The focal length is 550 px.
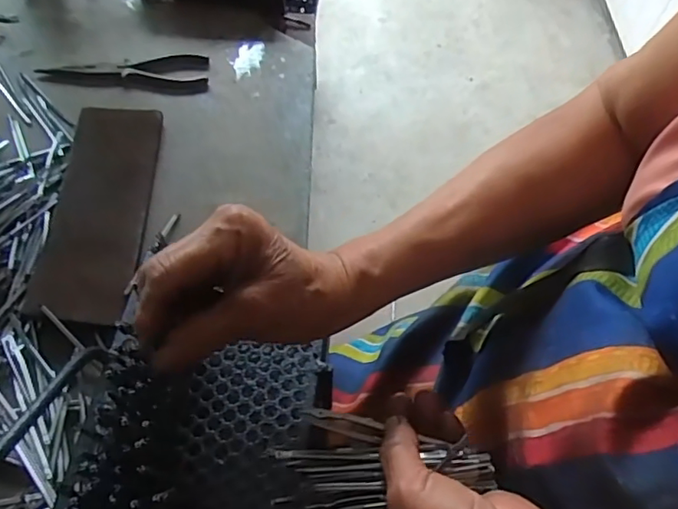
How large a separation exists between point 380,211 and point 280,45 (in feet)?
1.864

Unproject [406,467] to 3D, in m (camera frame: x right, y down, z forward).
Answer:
(0.035, 0.110, 0.284)

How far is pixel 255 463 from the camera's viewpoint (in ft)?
1.133

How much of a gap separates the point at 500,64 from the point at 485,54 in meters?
0.066

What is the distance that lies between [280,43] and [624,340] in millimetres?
554

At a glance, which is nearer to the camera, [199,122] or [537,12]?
[199,122]

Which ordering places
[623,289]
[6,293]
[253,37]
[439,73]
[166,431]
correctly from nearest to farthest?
1. [623,289]
2. [166,431]
3. [6,293]
4. [253,37]
5. [439,73]

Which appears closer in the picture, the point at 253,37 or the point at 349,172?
the point at 253,37

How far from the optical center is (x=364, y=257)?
314 mm

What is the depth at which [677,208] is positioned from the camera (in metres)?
0.226

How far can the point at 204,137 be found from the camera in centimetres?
60.2

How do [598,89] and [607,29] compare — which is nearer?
[598,89]

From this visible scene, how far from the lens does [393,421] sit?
322 millimetres

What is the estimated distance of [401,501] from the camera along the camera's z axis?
27.0cm

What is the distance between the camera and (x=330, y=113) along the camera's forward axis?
4.422ft

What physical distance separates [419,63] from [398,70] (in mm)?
66

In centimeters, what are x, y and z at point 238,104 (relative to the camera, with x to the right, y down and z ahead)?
(-11.5, -17.0, 62.7)

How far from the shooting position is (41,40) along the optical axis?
658mm

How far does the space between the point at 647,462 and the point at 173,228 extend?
1.426 feet

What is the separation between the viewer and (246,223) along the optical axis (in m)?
0.279

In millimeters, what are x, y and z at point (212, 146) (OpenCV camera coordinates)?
(-136, -116, 596)

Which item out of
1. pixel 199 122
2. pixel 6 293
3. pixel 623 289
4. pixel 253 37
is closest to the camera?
pixel 623 289

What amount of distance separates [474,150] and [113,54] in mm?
859
